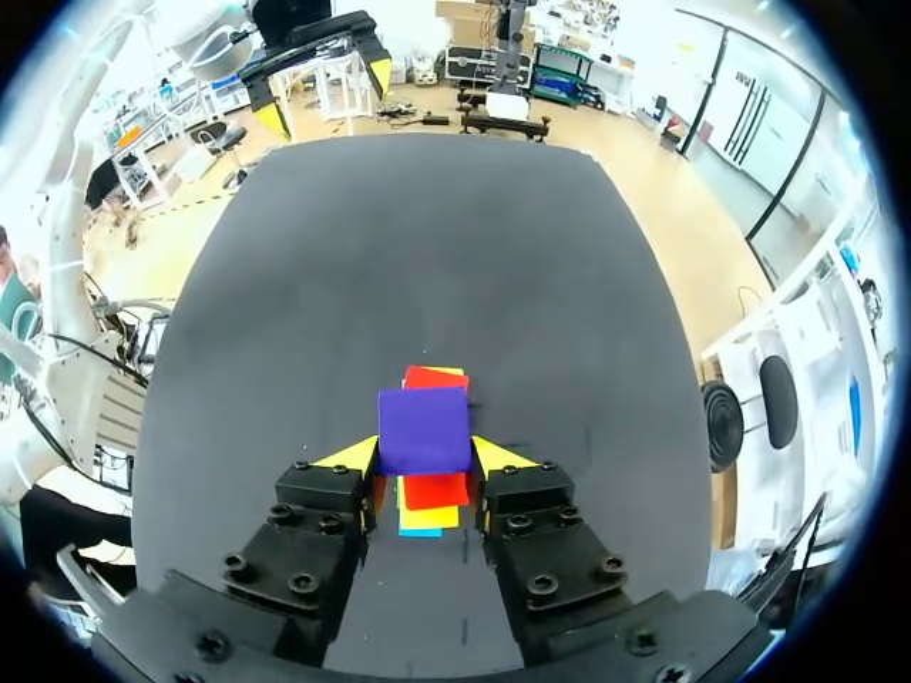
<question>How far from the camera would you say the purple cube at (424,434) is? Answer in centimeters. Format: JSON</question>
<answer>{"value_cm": 9.0}</answer>
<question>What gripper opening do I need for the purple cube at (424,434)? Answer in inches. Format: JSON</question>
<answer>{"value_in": 1.1}</answer>
